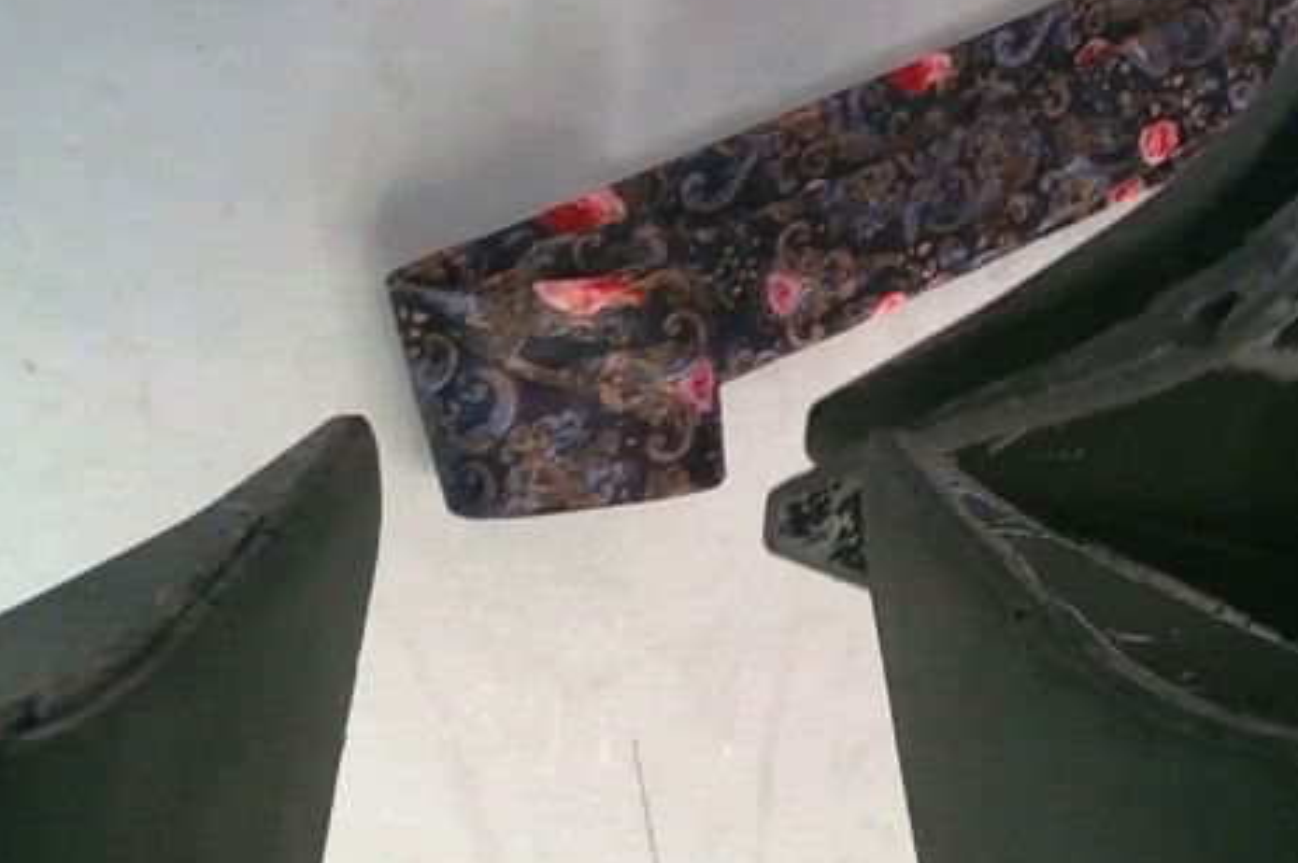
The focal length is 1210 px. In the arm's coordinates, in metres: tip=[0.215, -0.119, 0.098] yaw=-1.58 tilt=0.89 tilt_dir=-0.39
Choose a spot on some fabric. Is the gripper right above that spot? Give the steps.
Fabric: at (584, 320)
Where the gripper would land: (450, 390)
Gap right in the picture ≈ 0.022 m
Gap up in the picture ≈ 0.012 m
Picture right, in the arm's axes = (cos(yaw), sin(yaw)) = (cos(-1.58), sin(-1.58)) = (-0.009, -1.000)
Picture up, in the arm's axes = (-sin(yaw), cos(yaw)) = (1.000, -0.009)
Move = gap right × picture right + gap up × picture up = 0.022 × (-0.009, -1.000) + 0.012 × (1.000, -0.009) = (0.012, -0.022) m
New position = tip + move = (0.215, -0.119) + (0.012, -0.022) = (0.227, -0.141) m
Distance to move = √(0.012² + (-0.022)²) = 0.025 m
Lined up (within 0.02 m)? 0.025 ≥ 0.02, so no
